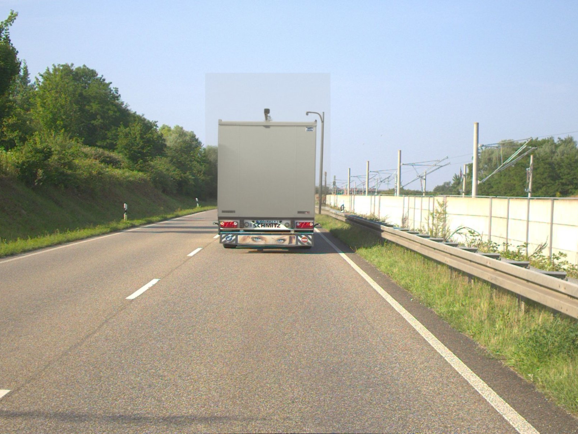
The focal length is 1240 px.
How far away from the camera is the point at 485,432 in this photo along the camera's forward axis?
7.83m

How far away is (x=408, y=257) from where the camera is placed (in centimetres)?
2568

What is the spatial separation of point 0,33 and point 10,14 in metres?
1.85

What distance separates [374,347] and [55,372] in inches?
130

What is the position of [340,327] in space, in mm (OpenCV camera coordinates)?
(570, 1218, 13785)

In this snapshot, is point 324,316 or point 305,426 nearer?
point 305,426

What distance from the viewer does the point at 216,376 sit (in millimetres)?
10138

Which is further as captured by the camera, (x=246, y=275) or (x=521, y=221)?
(x=521, y=221)

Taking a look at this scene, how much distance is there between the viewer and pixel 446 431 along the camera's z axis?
309 inches

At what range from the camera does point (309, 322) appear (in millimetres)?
14361

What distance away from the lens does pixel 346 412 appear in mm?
8534

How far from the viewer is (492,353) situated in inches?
447

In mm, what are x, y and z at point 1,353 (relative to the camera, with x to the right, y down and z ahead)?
(-2654, 1250, 11421)

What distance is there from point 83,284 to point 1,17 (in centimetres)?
3394

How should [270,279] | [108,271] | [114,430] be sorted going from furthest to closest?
[108,271] > [270,279] > [114,430]

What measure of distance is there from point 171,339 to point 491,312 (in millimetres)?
4052

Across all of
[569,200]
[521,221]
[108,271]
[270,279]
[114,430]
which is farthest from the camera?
[521,221]

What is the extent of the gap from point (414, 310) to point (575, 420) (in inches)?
293

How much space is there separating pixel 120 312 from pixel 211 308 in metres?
1.32

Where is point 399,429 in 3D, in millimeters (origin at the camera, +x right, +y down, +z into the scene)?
(715, 1367, 8019)

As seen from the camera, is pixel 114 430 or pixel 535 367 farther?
pixel 535 367

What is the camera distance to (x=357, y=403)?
886 cm

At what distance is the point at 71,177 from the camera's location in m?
62.7
